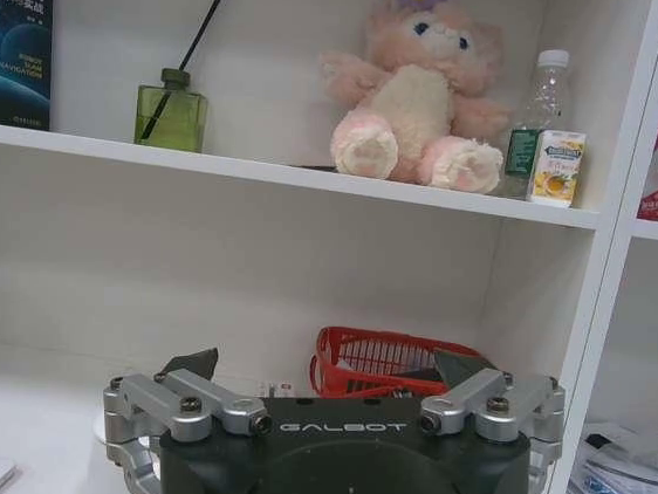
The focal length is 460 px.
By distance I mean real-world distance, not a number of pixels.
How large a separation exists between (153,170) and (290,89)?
0.232 meters

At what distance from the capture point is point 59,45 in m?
0.652

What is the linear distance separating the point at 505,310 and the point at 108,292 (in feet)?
1.977

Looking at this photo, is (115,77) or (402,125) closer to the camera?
(402,125)

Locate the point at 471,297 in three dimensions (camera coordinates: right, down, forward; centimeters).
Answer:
(22.3, 8.0, 73.1)

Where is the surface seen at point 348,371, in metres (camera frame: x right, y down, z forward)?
(0.023, 0.151, 0.554)

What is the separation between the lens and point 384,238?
712mm

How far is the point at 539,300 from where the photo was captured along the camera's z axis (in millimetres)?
569

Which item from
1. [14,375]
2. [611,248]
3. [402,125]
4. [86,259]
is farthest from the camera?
[86,259]

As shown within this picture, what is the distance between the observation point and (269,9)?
25.92 inches

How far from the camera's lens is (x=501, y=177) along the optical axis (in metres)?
0.583

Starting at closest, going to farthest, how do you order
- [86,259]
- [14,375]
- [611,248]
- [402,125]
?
1. [611,248]
2. [402,125]
3. [14,375]
4. [86,259]

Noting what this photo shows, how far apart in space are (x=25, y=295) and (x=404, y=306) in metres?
0.609

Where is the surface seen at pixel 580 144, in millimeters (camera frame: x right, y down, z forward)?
(263, -107, 493)

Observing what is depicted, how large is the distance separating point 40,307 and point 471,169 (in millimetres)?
678

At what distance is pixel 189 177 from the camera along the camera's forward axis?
60.8 cm

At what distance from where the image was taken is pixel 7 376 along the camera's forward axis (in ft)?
2.021

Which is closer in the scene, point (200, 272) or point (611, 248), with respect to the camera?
point (611, 248)

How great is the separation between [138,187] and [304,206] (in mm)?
258

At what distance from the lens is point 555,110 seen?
53.6 cm

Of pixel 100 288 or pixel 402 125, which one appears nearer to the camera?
pixel 402 125

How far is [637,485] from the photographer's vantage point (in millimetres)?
535

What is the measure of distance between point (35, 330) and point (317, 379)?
0.465m
